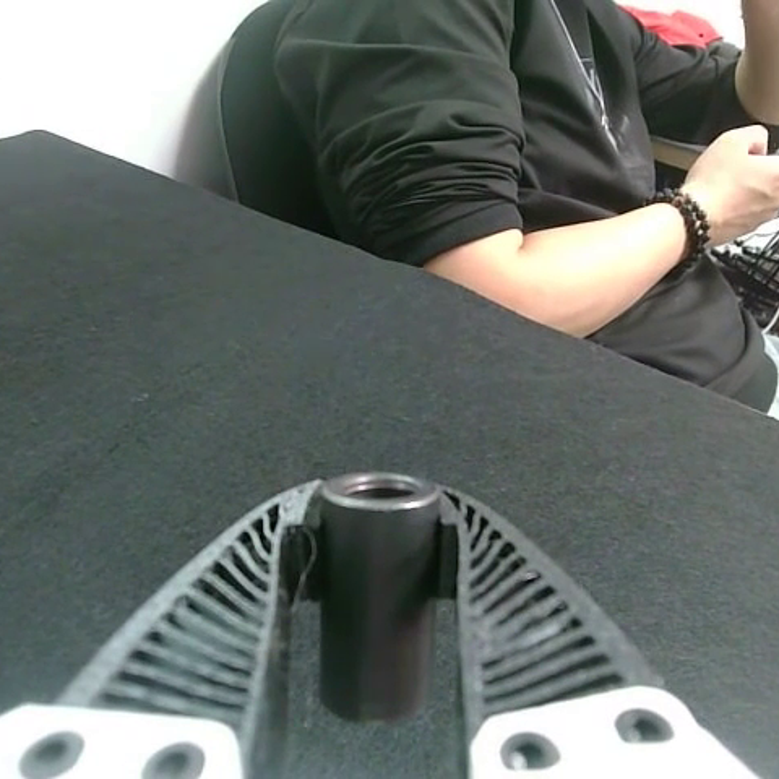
**Question:** Give me the width of the black sleeve at (380, 602), please. I need it in cm. Digits only.
**Answer:** 2.1

**Question:** Longest visible extent of the black sleeve at (380, 602) in cm? Digits only.
**Answer:** 4.2

**Question:** How far is the black sleeve at (380, 602) from where the picture was taken in cm? Digits only.
**Answer:** 12.1

